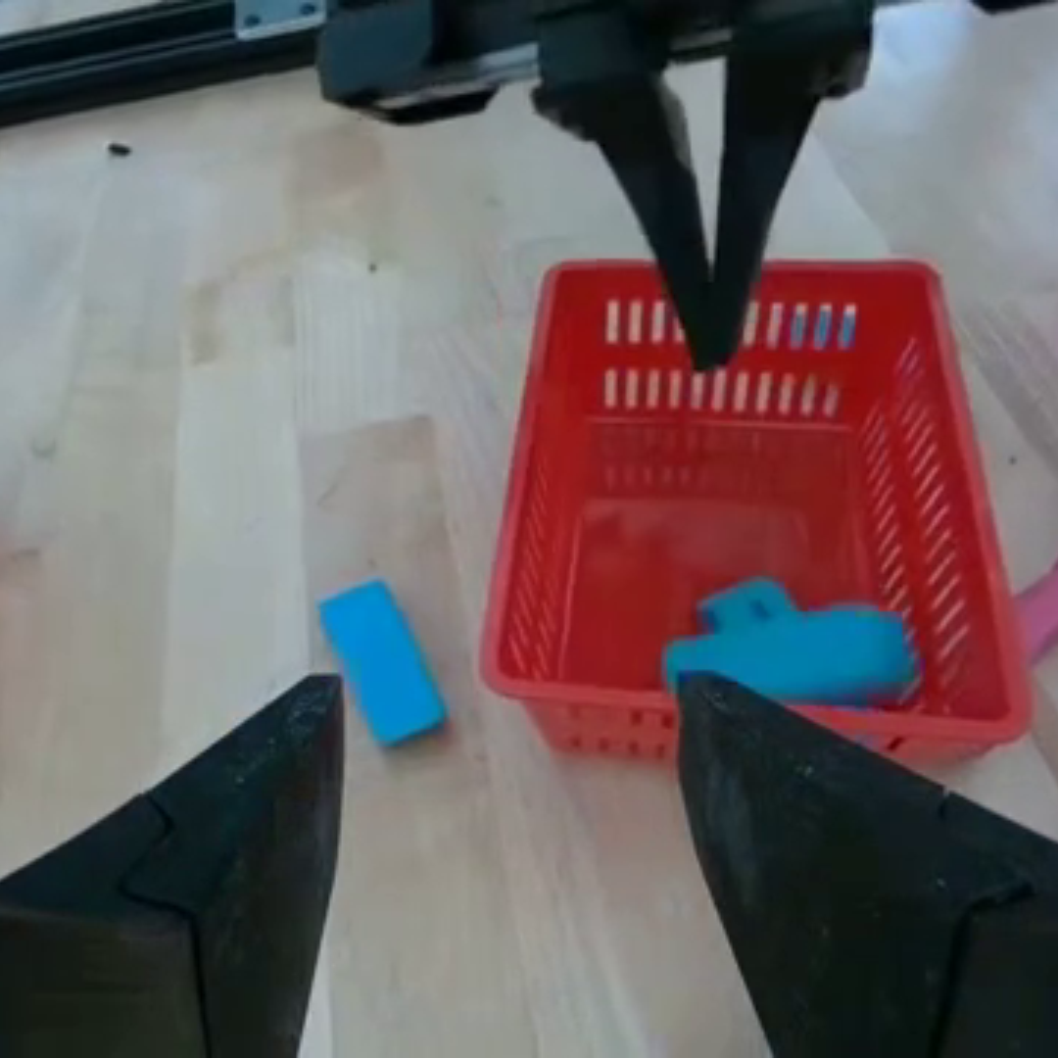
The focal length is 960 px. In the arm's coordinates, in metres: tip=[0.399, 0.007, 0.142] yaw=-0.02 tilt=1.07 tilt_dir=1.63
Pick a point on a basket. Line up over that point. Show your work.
Basket: pixel (777, 468)
Spot straight below the gripper: (556, 1037)
Error right in the picture: about 0.086 m
Error up in the picture: about 0.163 m
Picture right, in the arm's axes = (cos(yaw), sin(yaw)) = (cos(-0.02), sin(-0.02)) = (1.000, -0.020)
Picture up, in the arm's axes = (-sin(yaw), cos(yaw)) = (0.020, 1.000)
Move = error right * picture right + error up * picture up = 0.086 * (1.000, -0.020) + 0.163 * (0.020, 1.000) = (0.089, 0.161) m
Target = tip + move = (0.399, 0.007) + (0.089, 0.161) = (0.488, 0.168) m
Length of the move = sqrt(0.089^2 + 0.161^2) = 0.184 m
Lined up already (within 0.02 m)? 0.184 >= 0.02, so no
